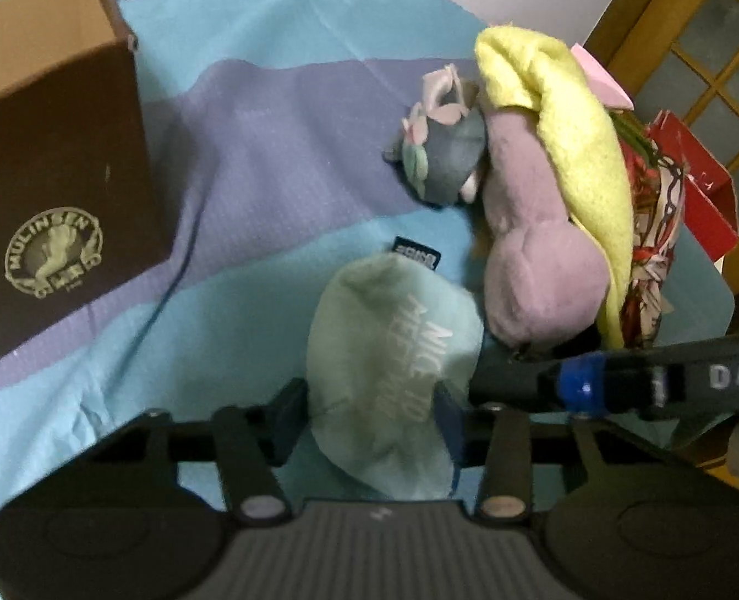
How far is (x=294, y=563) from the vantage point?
0.148 ft

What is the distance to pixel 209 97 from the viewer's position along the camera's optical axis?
0.23 metres

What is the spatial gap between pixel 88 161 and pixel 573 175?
18.7 centimetres

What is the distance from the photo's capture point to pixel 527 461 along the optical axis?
0.07 meters

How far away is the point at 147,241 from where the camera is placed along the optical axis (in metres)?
0.15

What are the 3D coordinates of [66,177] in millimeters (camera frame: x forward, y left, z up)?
(100, 97, 38)

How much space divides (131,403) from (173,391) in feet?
0.06

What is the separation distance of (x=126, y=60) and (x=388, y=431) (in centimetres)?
15.0

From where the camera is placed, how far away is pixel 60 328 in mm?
141

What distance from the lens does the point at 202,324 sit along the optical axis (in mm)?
163

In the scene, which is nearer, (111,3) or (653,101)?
(111,3)

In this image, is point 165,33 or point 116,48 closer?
point 116,48

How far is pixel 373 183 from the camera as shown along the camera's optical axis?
0.23m

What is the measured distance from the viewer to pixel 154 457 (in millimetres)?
68

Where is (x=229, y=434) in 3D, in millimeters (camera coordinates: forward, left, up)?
(83, 31, -29)

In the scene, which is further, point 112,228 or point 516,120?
point 516,120

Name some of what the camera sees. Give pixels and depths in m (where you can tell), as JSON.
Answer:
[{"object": "brown cardboard box", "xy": [37, 154]}, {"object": "pale green pouch", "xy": [389, 357], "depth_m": 0.155}, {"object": "striped blue cloth", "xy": [273, 132], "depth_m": 0.231}, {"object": "yellow fleece", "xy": [576, 143], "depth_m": 0.152}, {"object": "small grey plush", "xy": [449, 154], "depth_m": 0.192}, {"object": "lilac plush", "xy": [532, 231], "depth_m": 0.162}]

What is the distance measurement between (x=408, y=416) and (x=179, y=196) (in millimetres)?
153
